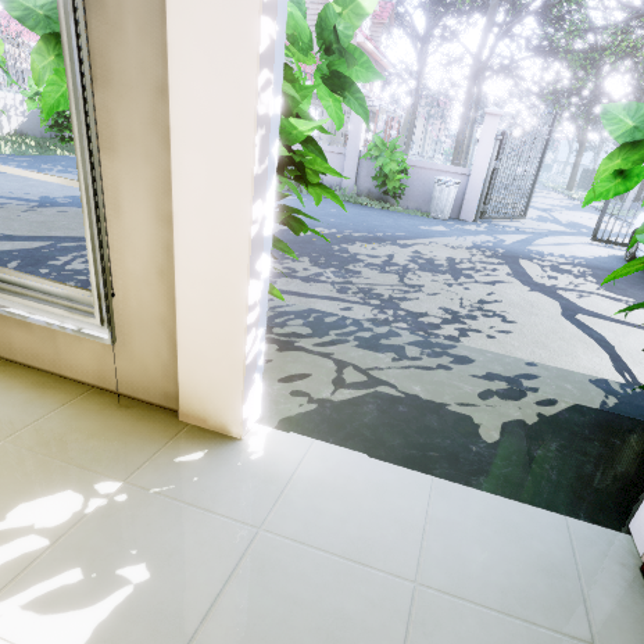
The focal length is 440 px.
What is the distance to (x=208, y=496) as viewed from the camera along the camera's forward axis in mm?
1456

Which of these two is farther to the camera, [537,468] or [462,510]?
[537,468]

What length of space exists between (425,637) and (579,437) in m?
1.41

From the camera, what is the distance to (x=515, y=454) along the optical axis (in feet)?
6.12

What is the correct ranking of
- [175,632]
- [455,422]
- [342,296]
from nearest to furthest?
[175,632] < [455,422] < [342,296]

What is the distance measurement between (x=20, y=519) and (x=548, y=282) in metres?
6.92

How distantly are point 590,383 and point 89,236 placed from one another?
323 cm

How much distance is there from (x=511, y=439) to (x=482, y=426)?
14 centimetres

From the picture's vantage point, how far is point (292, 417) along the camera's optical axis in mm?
1944

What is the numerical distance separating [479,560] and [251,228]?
50.3 inches

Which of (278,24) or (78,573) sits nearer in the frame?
(78,573)

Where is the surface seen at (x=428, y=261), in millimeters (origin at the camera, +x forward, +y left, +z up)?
(6806, -1627, 883)

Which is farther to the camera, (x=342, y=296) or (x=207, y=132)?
(x=342, y=296)

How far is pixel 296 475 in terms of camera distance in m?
1.60

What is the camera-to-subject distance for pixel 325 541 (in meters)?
1.32

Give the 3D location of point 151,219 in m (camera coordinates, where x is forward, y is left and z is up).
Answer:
(1.62, 0.58, 0.34)

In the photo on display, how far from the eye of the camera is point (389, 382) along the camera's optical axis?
7.71ft

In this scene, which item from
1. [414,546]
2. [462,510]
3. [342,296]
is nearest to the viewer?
[414,546]

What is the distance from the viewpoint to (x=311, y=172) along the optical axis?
2.32 metres

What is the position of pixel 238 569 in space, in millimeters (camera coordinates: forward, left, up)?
(1205, 237, -706)

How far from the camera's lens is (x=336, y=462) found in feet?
5.53

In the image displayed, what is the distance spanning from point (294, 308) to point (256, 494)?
2398 millimetres

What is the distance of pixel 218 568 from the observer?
47.4 inches
